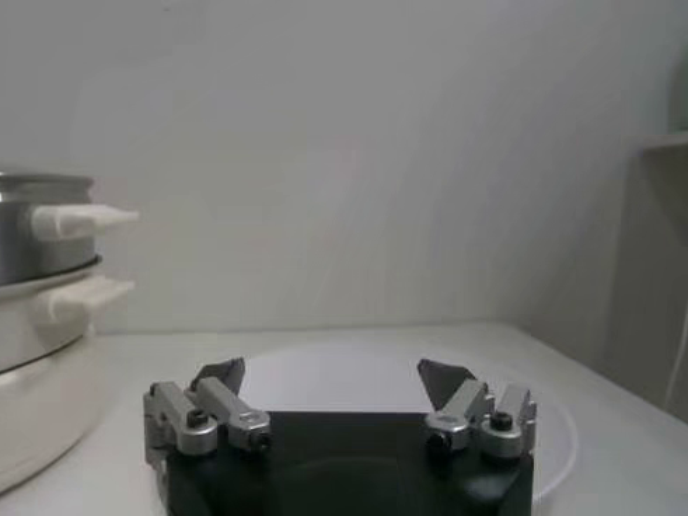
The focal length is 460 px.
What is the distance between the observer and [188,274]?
0.673 m

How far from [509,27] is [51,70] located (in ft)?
2.176

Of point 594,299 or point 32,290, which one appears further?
point 594,299

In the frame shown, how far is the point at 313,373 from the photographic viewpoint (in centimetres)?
51.3

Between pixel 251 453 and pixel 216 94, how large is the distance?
0.596 meters

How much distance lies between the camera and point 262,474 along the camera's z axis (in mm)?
129

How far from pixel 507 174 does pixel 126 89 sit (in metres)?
0.585

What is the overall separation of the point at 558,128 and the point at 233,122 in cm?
50.9

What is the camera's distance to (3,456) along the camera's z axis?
0.297 m

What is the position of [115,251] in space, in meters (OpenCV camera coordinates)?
(-0.334, -0.009, 0.647)

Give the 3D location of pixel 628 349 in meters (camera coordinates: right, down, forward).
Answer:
(0.506, 0.164, 0.849)

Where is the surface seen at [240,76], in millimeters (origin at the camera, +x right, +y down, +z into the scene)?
(-147, -256, 639)

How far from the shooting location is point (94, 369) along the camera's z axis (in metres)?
0.397

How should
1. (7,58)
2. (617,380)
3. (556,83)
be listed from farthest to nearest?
1. (617,380)
2. (556,83)
3. (7,58)

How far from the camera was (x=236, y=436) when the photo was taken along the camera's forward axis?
141 millimetres

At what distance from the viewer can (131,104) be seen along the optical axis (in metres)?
0.619

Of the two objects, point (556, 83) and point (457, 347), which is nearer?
point (457, 347)

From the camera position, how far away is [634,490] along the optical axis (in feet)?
1.124

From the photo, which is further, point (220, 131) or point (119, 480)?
point (220, 131)

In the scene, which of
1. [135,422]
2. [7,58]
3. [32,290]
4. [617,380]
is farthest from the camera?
[617,380]

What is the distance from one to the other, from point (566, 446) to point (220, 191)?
0.523 metres

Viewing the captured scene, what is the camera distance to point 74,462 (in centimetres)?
35.2

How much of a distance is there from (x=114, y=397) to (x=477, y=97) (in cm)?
64.3
